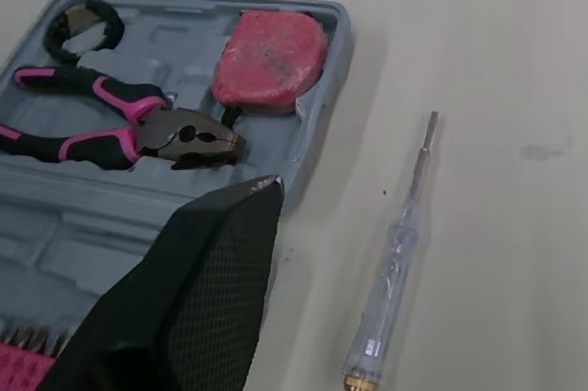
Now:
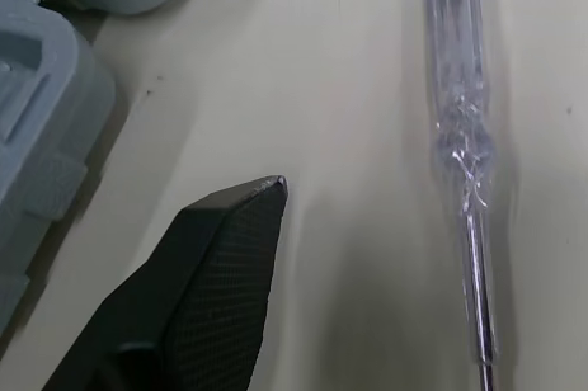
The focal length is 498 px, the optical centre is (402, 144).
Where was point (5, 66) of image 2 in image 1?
hidden
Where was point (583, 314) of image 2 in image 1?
[527, 365]
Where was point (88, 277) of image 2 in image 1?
[270, 366]
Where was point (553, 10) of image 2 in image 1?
[503, 193]
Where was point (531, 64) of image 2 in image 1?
[492, 227]
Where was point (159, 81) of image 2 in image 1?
[292, 253]
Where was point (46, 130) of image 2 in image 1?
hidden
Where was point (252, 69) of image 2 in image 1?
[341, 242]
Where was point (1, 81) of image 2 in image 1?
hidden
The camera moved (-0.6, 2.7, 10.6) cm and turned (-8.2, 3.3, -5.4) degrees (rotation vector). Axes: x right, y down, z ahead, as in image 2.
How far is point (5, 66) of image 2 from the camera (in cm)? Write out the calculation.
Match in image 1: hidden, so can't triangulate
Depth: about 11.3 cm
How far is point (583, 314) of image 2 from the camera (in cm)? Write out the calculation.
Match in image 1: (527, 365)
Lens distortion: small
Without the rotation = (527, 365) rotated by (8.2, -3.3, 5.4) degrees = (475, 291)
Parallax in x = 475 - 583 = -108 px
Pixels from centre = 475 - 402 = 73 px
Depth = (focal length * move right - pixels from centre * move ahead) / parallax = (498 * (-0.6) - 73 * 10.6) / (-108) = (-298.8 - 773.8) / (-108) = -1072.6 / (-108) = 9.9 cm
